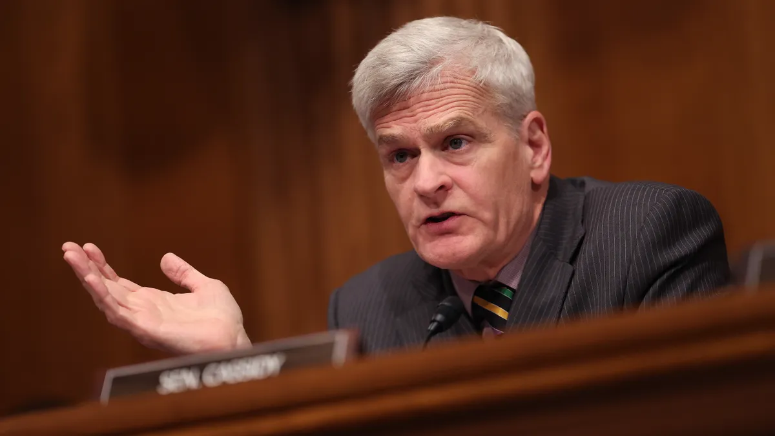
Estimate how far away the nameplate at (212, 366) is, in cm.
322.9
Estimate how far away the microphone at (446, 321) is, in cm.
346.7
